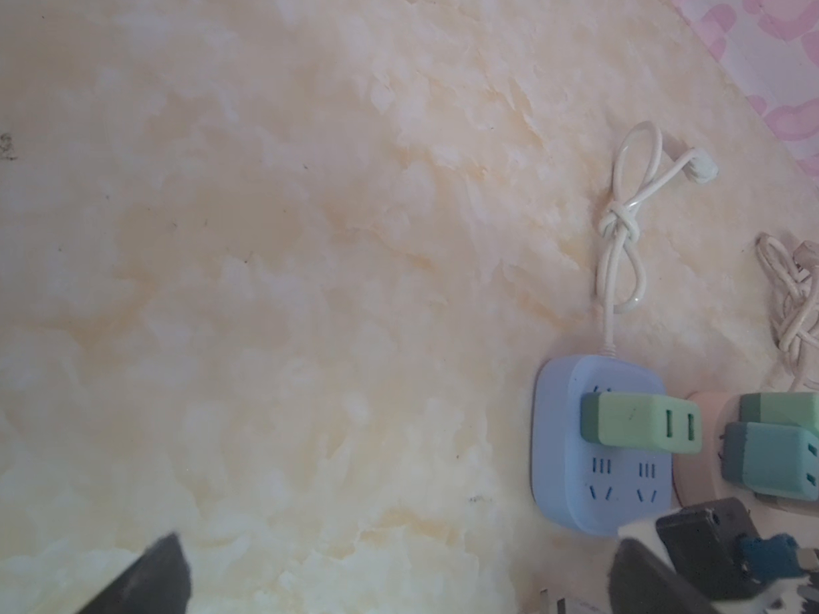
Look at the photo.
If a scanner moves across this frame left to right, which of the teal cube adapter at (769, 452) or the light-green cube adapter at (622, 419) gets scanned earlier?
[A] the light-green cube adapter
[B] the teal cube adapter
[A]
Sweeping your eyes left to right across the picture, which one do you see second, the light-green cube adapter at (622, 419) or the teal cube adapter at (769, 452)?
[A] the light-green cube adapter
[B] the teal cube adapter
[B]
